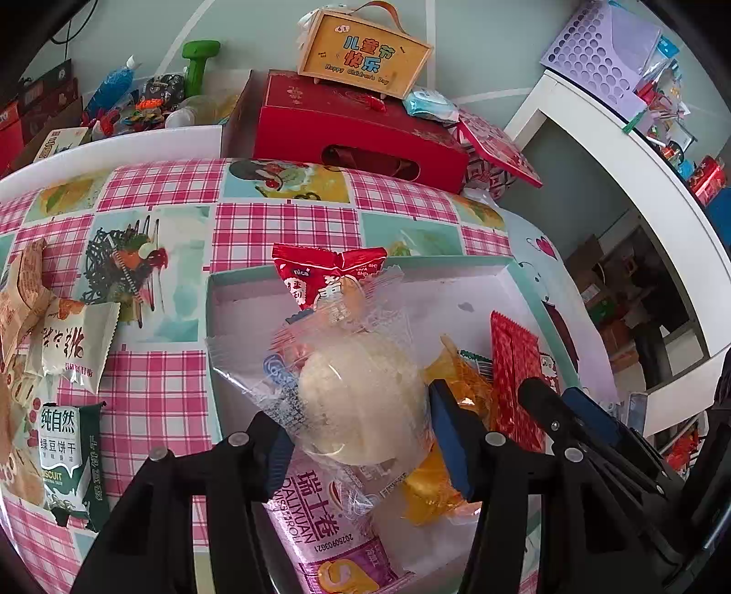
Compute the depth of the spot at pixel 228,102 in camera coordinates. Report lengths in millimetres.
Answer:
330mm.
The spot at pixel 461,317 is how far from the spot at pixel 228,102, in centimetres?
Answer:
48.6cm.
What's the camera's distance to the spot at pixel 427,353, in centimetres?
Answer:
20.7cm.
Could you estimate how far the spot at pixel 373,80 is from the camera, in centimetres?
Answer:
36.0cm.
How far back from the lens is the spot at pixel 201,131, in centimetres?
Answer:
20.9cm.
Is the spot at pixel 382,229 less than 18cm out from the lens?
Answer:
No.
